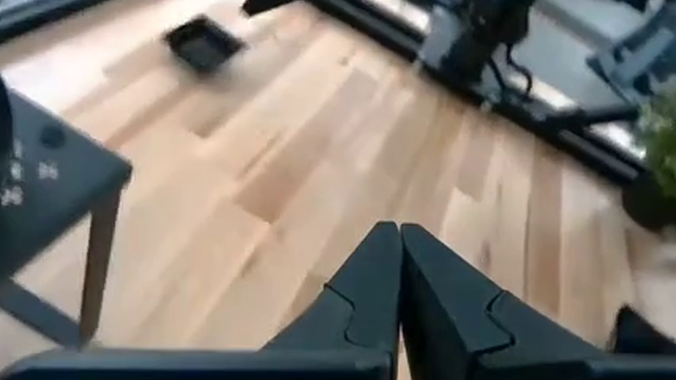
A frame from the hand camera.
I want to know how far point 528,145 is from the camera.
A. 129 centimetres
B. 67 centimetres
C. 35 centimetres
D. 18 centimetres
B. 67 centimetres
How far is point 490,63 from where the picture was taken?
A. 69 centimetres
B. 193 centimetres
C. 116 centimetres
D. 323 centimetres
A. 69 centimetres
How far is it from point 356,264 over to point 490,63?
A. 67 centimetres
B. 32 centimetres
A. 67 centimetres
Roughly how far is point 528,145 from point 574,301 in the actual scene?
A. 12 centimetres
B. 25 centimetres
B. 25 centimetres
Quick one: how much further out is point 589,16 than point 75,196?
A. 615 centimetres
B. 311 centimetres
B. 311 centimetres
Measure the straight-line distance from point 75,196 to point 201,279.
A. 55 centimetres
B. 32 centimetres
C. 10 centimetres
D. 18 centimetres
D. 18 centimetres
